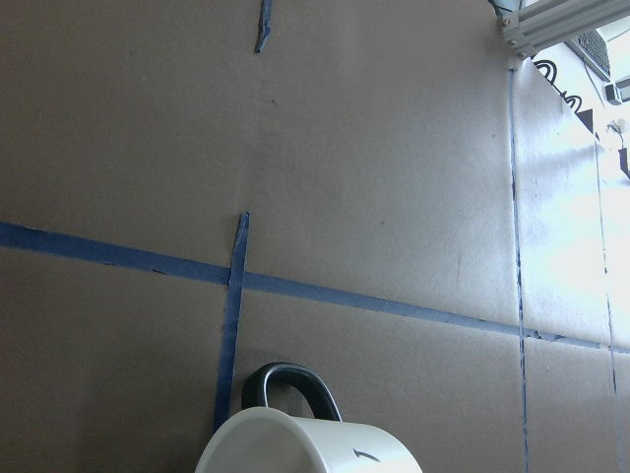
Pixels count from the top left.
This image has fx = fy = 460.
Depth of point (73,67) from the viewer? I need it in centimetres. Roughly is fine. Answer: 21 centimetres
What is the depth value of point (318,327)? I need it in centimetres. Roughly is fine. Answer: 30 centimetres
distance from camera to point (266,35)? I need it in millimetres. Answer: 297 millimetres
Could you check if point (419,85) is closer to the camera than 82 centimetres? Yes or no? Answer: yes
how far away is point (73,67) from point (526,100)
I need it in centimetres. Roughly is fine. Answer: 62 centimetres
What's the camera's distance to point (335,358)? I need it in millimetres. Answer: 306 millimetres
